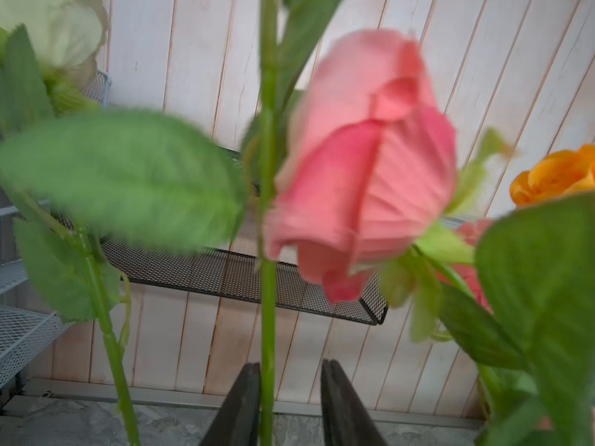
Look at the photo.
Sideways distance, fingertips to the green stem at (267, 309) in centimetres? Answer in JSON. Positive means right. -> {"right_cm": -0.8}
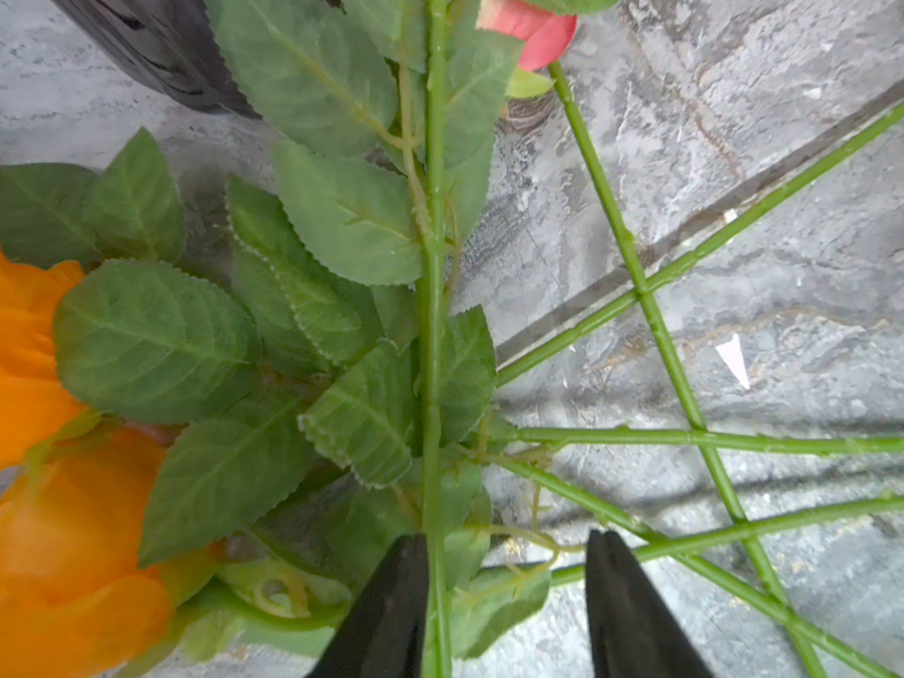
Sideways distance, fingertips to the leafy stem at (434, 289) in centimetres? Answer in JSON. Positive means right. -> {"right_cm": -2.0}
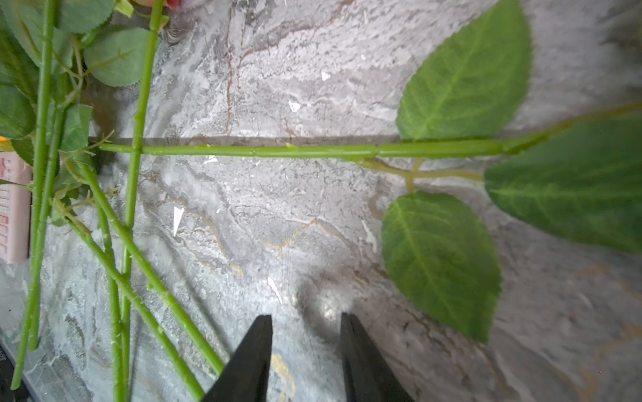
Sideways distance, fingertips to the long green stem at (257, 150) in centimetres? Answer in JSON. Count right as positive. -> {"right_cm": -2.6}
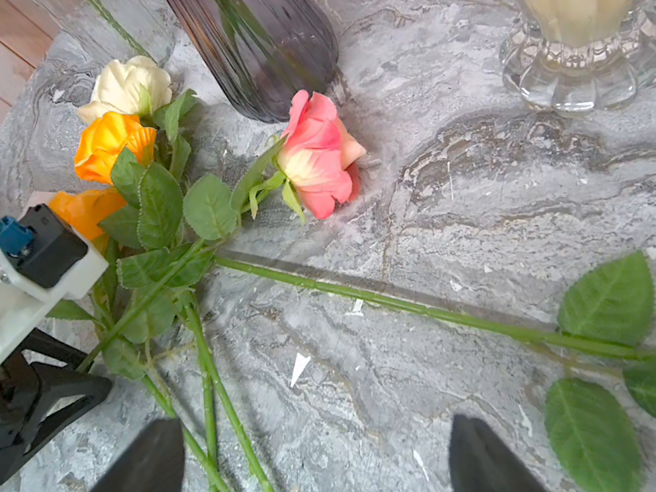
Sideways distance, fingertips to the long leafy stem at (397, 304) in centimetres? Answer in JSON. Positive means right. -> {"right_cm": 4.4}
